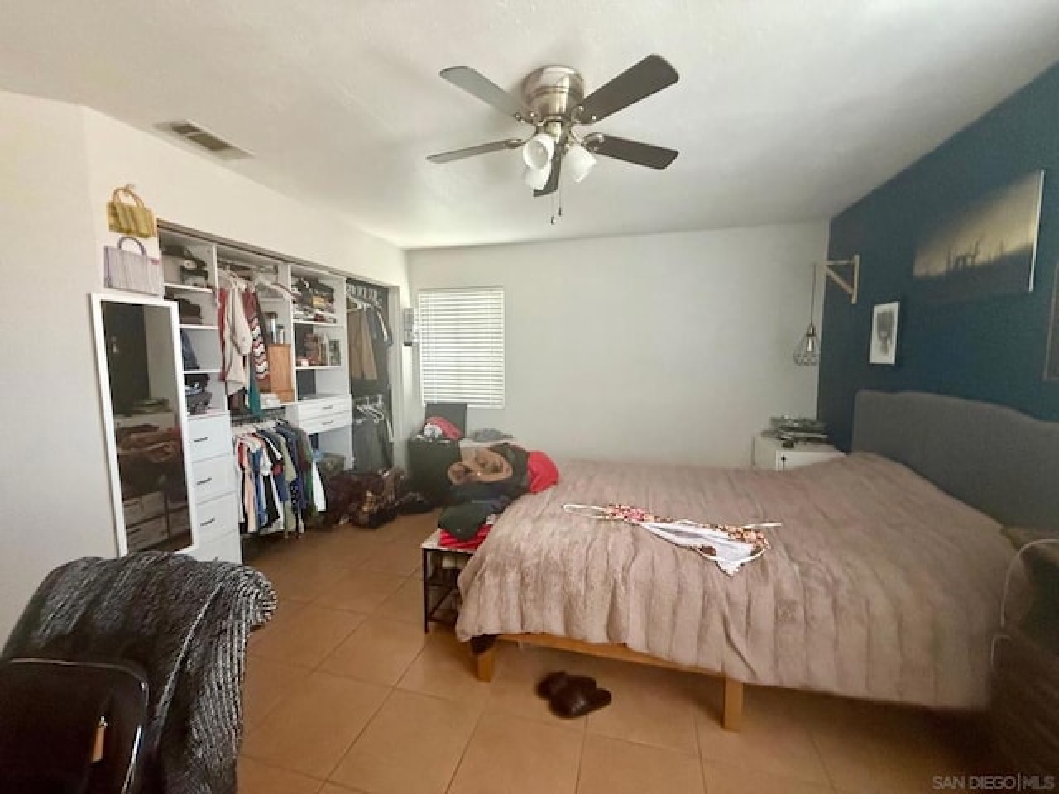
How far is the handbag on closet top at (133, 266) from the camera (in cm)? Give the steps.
Edges: (103, 268), (162, 268)
Actual size ≈ 27.6 cm
Apparent size = 162 − 103 = 59 px
Focal length ≈ 420 px
Depth = focal length × actual size / apparent size = 420 × 27.6 / 59 = 196.5 cm
